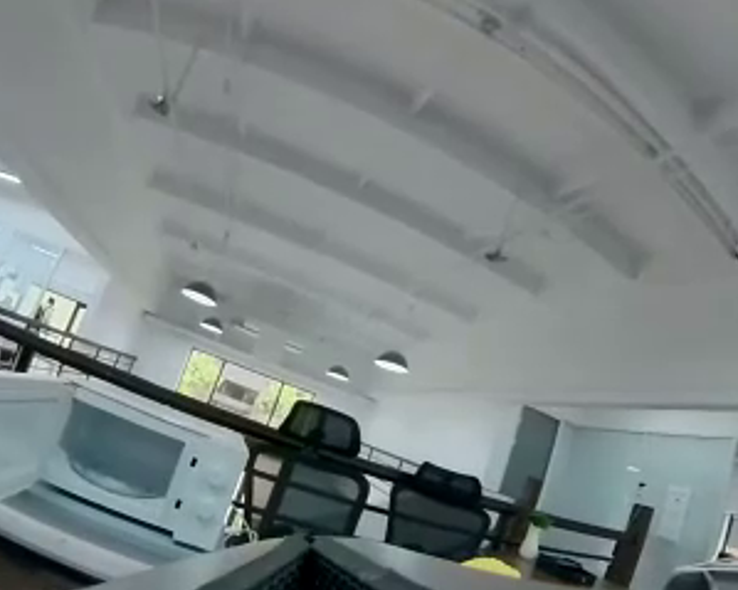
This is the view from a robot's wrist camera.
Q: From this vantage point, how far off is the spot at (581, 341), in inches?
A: Maybe 173.4 inches.
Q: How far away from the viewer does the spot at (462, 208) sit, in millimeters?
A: 4117 millimeters or so.
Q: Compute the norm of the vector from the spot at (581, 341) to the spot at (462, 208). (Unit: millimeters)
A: That's roughly 2198 millimeters.
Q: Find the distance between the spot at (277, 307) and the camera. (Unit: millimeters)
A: Around 6379 millimeters.
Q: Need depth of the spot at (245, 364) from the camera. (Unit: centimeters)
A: The spot at (245, 364) sits about 603.5 centimeters away.
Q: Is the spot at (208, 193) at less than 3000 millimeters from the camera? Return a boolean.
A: False
